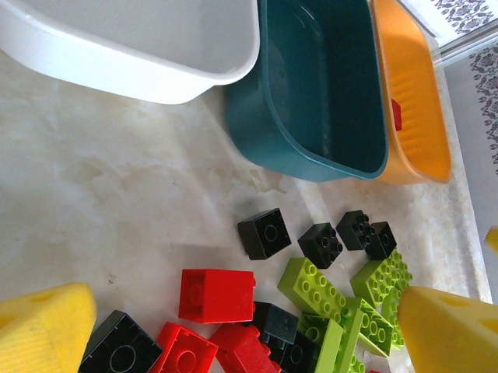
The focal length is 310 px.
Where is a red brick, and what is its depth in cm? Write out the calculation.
Position in the image: (218, 295)
Edge pixels: (180, 296), (254, 296)
Apparent size = 254 − 180 = 74 px
Actual size ≈ 4.9 cm
Depth = focal length × actual size ÷ apparent size = 310 × 4.9 ÷ 74 = 20.5 cm
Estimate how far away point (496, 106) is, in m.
0.69
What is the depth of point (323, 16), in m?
0.37
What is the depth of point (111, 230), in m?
0.19
